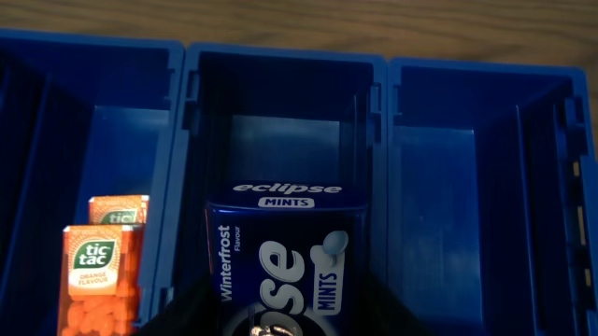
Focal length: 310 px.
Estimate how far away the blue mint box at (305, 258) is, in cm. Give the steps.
Actual size ~ 3.7 cm
Edges: (209, 258), (366, 258)
Size in pixels = 366 - 209 = 157 px
Depth = focal length * actual size / size in pixels = 310 * 3.7 / 157 = 7.3 cm
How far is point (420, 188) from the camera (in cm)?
21.9
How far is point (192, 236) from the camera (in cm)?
14.7
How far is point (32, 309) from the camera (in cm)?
16.2
